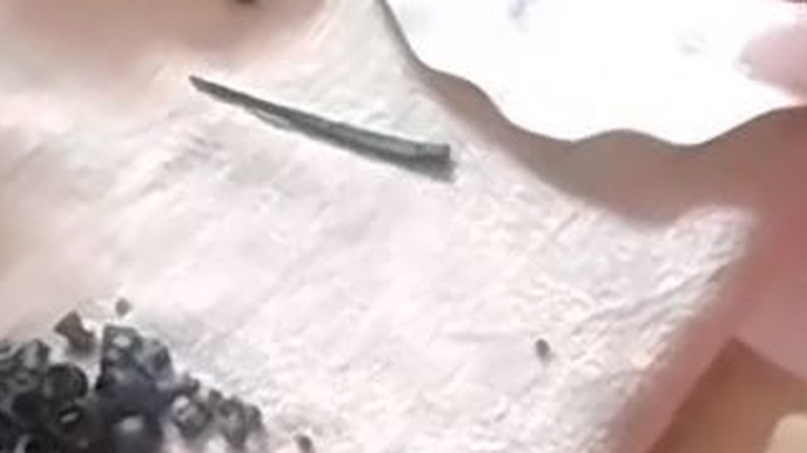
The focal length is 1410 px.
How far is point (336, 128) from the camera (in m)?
0.472
